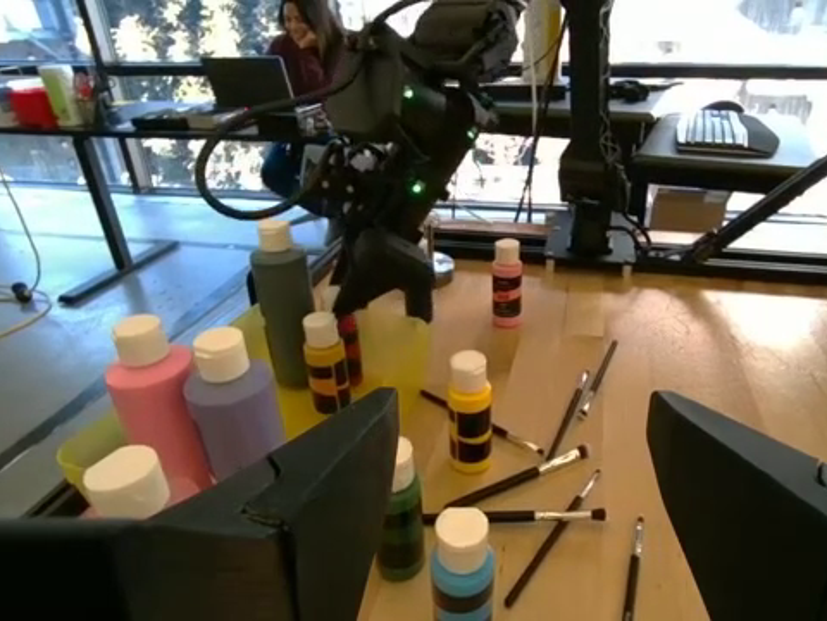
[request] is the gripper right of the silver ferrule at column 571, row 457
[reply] no
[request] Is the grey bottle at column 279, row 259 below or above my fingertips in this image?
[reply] above
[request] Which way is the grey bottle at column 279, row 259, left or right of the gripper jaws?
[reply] left
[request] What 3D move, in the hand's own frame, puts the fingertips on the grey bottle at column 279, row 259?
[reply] left 17.9 cm / down 6.5 cm / forward 37.9 cm
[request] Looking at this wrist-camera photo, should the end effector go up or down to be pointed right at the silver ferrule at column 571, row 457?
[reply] down
